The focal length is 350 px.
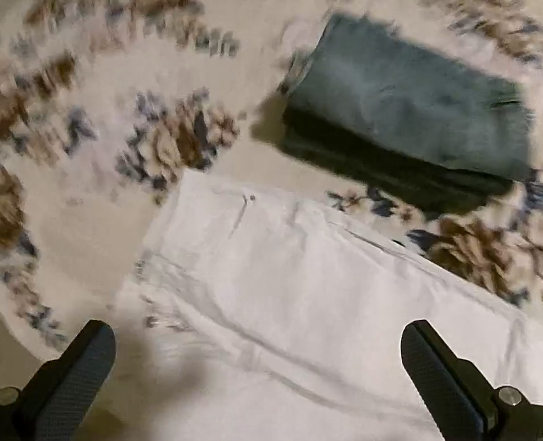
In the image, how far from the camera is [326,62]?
0.395m

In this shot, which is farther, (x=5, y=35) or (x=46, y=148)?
(x=5, y=35)

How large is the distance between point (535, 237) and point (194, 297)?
1.660 ft

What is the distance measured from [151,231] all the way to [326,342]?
0.275m

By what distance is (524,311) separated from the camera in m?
0.385

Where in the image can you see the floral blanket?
(97, 119)

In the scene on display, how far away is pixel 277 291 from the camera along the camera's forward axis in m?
0.417

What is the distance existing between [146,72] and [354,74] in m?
0.381

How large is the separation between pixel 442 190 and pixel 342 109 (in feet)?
0.573

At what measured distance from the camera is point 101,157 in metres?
0.507

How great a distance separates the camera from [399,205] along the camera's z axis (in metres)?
0.460

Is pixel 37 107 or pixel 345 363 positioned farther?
pixel 37 107

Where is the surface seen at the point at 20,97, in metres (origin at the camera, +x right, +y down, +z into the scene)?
(-0.530, -0.263, 0.563)

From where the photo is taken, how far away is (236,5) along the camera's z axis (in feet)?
2.022

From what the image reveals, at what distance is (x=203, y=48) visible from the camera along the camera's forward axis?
575 millimetres

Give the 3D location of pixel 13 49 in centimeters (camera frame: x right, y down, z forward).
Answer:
(-65.2, -43.9, 62.5)

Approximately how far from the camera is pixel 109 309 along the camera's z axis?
437 millimetres

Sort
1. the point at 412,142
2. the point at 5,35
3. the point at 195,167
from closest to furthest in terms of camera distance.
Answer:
the point at 412,142
the point at 195,167
the point at 5,35
